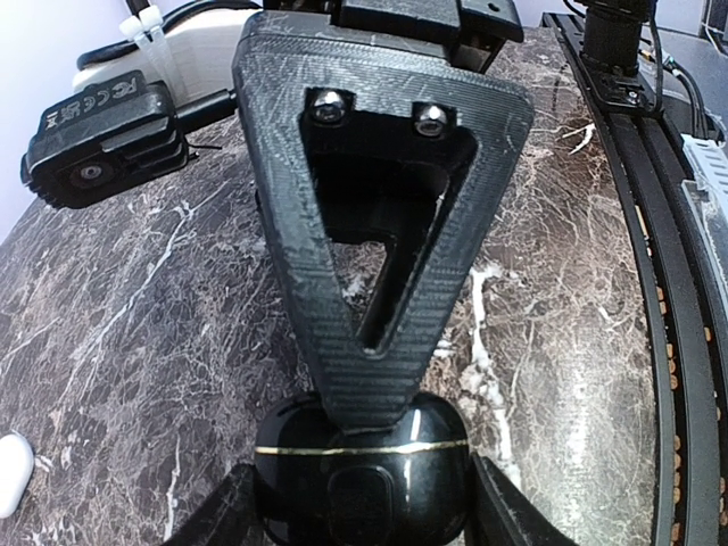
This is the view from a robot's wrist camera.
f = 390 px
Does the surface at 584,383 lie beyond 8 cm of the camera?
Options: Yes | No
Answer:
Yes
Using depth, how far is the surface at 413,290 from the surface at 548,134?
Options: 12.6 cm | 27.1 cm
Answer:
27.1 cm
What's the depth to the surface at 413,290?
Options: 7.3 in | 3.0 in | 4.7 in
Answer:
3.0 in
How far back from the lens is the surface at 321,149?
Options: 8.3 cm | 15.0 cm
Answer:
8.3 cm
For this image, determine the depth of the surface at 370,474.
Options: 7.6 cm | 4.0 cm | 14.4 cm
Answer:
7.6 cm
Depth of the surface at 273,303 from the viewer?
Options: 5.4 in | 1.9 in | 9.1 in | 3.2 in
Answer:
9.1 in
